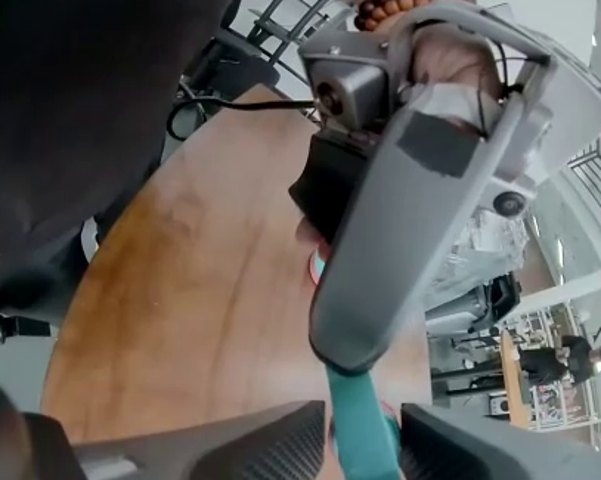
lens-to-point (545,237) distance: 3.095 meters.
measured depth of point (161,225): 0.252 meters.
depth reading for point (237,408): 0.195 meters.
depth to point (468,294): 1.171 meters.
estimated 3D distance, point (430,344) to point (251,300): 1.997 meters.
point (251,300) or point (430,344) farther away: Point (430,344).
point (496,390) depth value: 1.058 meters.
